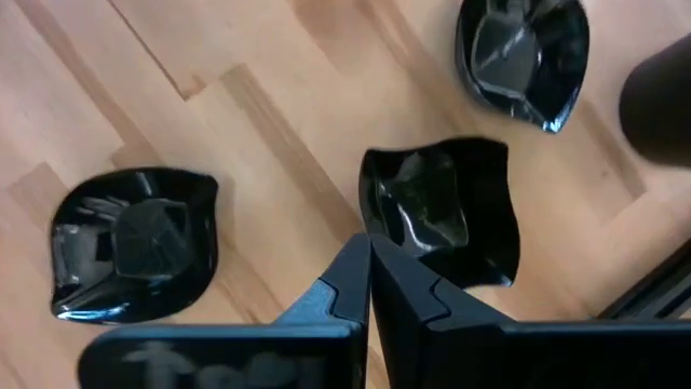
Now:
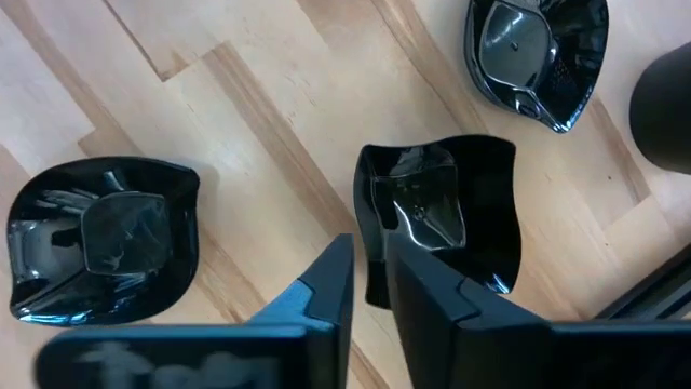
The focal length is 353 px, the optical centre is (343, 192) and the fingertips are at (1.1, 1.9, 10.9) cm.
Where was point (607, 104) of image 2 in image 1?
[596, 105]
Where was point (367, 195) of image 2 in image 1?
[372, 197]
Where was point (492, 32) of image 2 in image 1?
[482, 44]
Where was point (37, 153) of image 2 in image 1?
[73, 168]
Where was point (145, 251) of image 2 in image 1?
[169, 255]
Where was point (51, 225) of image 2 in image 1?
[90, 229]
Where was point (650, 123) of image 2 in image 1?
[640, 121]
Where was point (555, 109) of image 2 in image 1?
[545, 111]
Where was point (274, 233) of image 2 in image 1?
[286, 236]
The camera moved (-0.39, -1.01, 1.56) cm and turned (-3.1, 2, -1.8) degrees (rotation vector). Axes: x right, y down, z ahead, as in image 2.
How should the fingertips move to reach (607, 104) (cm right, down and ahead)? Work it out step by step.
Same point in image 1: (596, 105)
Lens distortion: small
With the camera's turn undone = (596, 105) rotated by (3.1, -2, 1.8) degrees = (584, 95)
Parallax in x = 584 - 607 = -23 px
Pixels from centre = 584 - 343 = 241 px
Depth = (focal length · move right - pixels from centre · move ahead) / parallax = (353 · (-0.39) - 241 · 1.56) / (-23) = (-137.67 - 375.96) / (-23) = -513.63 / (-23) = 22.3 cm
Right of the camera ≈ 16.9 cm
Down from the camera ≈ -5.7 cm
Offset = (right, down, depth) - fingertips = (16.9, -5.7, 22.3) - (1.1, 1.9, 10.9) = (15.8, -7.6, 11.4) cm
Between the fingers? no
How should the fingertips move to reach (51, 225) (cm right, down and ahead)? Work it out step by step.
Same point in image 1: (90, 229)
Lens distortion: small
With the camera's turn undone = (90, 229) rotated by (3.1, -2, 1.8) degrees = (71, 202)
Parallax in y = 202 - 225 = -23 px
Pixels from centre = 202 - 192 = 10 px
Depth = (focal length · move down - pixels from centre · move ahead) / parallax = (353 · (-1.01) - 10 · 1.56) / (-23) = (-356.53 - 15.6) / (-23) = -372.13 / (-23) = 16.2 cm
Right of the camera ≈ -13.6 cm
Down from the camera ≈ 1.5 cm
Offset = (right, down, depth) - fingertips = (-13.6, 1.5, 16.2) - (1.1, 1.9, 10.9) = (-14.7, -0.4, 5.3) cm
Between the fingers? no
